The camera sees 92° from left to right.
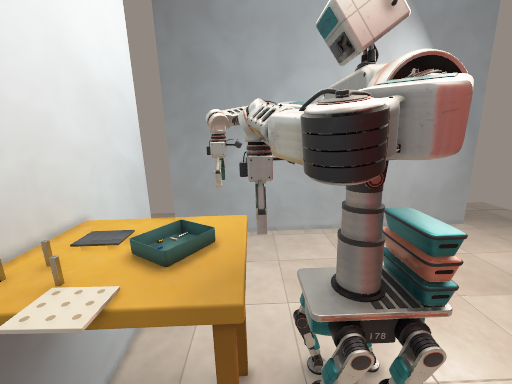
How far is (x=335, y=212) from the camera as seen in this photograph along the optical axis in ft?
9.790

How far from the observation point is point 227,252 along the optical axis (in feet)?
2.452

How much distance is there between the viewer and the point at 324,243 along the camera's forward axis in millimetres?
2627

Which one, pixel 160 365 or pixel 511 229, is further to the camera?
pixel 511 229

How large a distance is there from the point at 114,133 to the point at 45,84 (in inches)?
17.59

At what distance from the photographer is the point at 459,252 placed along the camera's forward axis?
2349 mm

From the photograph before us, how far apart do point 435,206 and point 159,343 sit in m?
3.211

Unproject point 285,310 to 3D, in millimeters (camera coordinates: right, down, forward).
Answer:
(196, 786, 1650)

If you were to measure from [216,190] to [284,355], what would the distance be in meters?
1.906

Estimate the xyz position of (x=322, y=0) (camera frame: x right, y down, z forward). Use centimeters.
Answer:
(66.3, -190.9, 248.0)

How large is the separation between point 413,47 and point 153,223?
306.8cm

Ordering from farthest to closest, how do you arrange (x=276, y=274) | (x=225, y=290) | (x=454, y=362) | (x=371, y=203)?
(x=276, y=274), (x=454, y=362), (x=371, y=203), (x=225, y=290)

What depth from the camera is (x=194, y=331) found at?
1.496 meters

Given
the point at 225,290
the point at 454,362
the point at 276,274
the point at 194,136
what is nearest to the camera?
the point at 225,290

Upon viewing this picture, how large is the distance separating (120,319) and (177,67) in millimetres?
2647

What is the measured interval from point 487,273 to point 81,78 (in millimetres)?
3001

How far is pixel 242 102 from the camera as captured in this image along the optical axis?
2680 millimetres

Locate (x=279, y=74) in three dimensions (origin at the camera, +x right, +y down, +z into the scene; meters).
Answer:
(0.248, -1.240, 2.625)

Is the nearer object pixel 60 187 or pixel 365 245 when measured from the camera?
pixel 365 245

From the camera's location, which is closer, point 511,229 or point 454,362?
point 454,362

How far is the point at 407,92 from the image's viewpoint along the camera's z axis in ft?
1.074

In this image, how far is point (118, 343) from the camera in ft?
4.266

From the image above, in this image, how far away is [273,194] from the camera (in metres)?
2.917
